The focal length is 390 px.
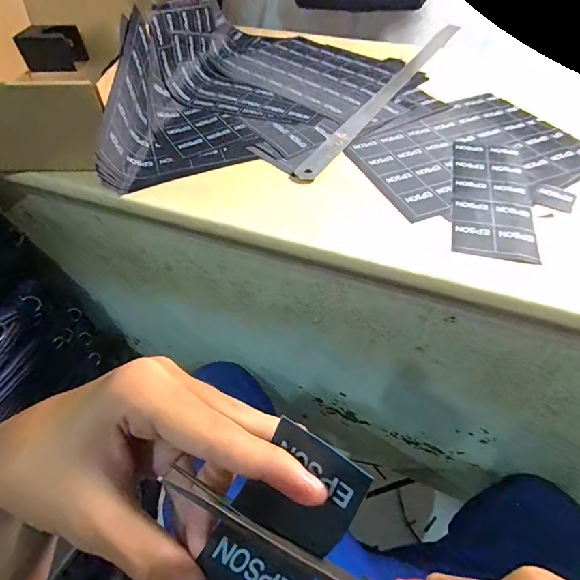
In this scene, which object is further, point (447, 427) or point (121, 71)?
point (447, 427)

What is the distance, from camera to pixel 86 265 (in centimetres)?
64.4

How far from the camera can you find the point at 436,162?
473 mm

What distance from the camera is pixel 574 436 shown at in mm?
489

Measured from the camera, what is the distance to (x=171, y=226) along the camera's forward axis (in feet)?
1.520

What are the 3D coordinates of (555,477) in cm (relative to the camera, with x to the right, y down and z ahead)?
(38.2, 27.0, 56.5)

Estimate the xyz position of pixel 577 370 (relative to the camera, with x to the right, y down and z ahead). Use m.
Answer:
(0.291, 0.081, 0.397)

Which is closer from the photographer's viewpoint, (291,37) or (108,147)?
(108,147)

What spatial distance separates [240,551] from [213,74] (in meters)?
0.680

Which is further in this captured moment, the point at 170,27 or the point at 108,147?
the point at 170,27

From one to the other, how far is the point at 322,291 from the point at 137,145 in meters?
0.288

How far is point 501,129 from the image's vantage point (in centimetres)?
51.5

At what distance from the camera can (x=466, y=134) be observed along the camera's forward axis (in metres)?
0.509

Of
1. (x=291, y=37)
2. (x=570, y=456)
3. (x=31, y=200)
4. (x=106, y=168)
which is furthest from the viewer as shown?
(x=291, y=37)

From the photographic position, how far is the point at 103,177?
1.377ft

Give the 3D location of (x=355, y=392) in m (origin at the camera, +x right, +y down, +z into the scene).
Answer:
(0.106, 0.164, 0.632)

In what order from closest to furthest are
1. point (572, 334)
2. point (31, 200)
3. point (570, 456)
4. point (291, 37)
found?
point (572, 334) < point (570, 456) < point (31, 200) < point (291, 37)

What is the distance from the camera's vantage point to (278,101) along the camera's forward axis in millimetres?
573

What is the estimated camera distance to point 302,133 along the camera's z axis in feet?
1.677

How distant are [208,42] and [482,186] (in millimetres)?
512

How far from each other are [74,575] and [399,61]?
3.327ft

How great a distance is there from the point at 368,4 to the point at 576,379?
29.32 inches

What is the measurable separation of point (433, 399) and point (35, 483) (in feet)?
1.687
